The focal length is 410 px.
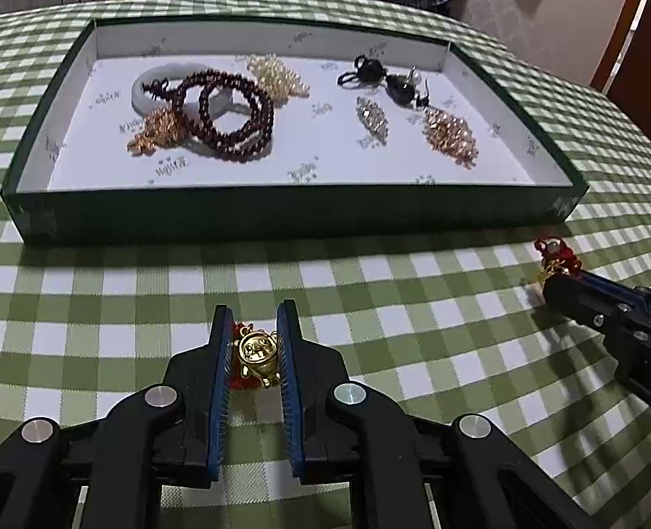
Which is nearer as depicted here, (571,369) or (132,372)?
(132,372)

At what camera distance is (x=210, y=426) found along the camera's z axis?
7.1 centimetres

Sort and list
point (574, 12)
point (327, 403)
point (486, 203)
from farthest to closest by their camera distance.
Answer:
point (574, 12)
point (486, 203)
point (327, 403)

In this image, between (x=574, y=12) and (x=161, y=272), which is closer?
(x=161, y=272)

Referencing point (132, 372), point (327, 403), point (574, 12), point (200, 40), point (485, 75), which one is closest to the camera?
point (327, 403)

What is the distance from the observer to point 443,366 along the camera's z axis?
6.55 inches

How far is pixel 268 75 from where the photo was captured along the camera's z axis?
252 mm

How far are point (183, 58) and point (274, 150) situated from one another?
0.14 m

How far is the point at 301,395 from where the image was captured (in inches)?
3.20

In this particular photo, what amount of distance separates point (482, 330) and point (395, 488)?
0.14m

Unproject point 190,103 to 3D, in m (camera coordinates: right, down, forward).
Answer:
(-0.082, -0.099, 0.225)

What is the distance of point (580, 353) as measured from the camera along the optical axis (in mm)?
187

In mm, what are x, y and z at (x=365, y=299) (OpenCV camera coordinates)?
(18, 15, 179)

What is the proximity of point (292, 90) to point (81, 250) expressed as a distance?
0.601 feet

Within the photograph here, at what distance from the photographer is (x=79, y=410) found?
119 millimetres

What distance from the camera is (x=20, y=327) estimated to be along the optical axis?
0.13 metres

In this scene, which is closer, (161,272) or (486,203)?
(161,272)

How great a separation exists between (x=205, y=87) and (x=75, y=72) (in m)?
0.10

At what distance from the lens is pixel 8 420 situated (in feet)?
0.35

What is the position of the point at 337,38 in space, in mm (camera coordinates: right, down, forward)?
(17, -192, 311)

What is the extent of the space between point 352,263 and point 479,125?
20.0 cm

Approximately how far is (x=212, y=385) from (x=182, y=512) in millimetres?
67

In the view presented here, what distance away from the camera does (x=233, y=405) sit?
13.8cm
